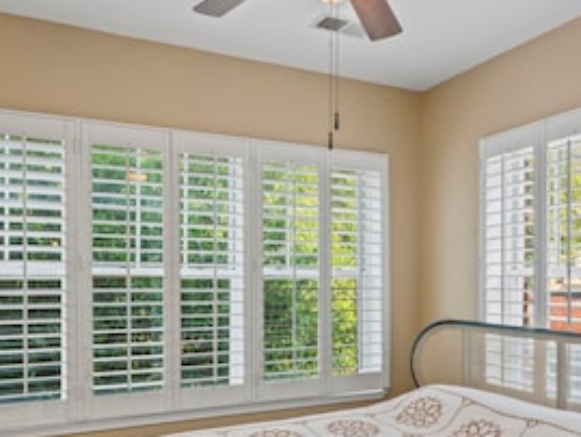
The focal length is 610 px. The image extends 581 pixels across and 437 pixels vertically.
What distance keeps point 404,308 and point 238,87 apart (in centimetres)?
189

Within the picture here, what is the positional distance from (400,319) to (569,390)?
155 cm

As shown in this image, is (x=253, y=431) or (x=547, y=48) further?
(x=547, y=48)

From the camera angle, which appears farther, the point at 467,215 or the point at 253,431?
the point at 467,215

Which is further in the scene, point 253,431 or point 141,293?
point 141,293

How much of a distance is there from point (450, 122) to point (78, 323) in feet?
8.80

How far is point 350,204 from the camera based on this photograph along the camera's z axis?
417 centimetres

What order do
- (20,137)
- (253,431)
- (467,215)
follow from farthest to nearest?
(467,215)
(20,137)
(253,431)

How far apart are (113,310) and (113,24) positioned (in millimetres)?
1561

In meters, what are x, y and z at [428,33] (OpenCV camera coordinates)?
(0.78, -1.02, 3.49)

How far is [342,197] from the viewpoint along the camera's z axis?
13.6ft

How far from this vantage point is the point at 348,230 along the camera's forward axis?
4.14 m

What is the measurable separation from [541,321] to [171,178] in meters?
2.25

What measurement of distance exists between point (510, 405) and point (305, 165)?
1994 mm

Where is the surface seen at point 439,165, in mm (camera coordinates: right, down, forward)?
(1046, -354, 4262)

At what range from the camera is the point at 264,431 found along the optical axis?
9.11ft

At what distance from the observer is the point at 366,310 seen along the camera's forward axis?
13.6ft

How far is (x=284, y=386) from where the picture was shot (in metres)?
3.82

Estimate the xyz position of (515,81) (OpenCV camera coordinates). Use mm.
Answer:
(1338, -799, 3647)

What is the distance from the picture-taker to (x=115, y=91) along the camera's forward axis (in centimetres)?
360

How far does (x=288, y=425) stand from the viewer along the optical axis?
2.90 m

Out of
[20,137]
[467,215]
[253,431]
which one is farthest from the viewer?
[467,215]

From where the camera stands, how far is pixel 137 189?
356cm
